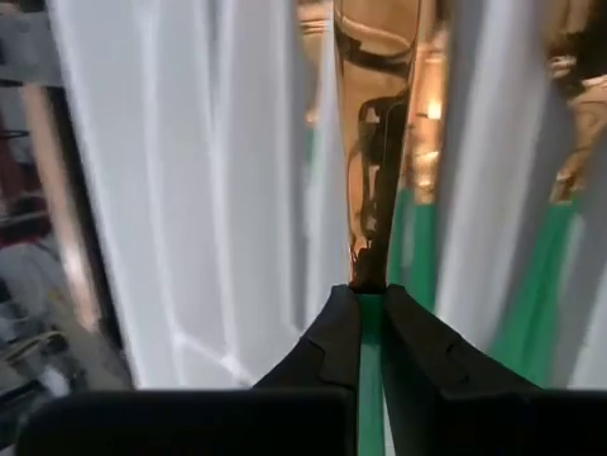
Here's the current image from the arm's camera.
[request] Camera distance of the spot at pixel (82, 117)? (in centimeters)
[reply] Roughly 25.7 centimeters.
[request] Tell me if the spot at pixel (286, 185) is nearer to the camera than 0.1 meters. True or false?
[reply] False
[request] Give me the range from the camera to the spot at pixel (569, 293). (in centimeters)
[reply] Looks like 14.5 centimeters.
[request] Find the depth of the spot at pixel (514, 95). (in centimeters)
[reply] Depth: 12.9 centimeters.
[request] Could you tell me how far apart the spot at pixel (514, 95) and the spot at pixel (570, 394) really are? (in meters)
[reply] I'd say 0.122 meters.
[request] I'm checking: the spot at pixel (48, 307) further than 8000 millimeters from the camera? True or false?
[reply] False
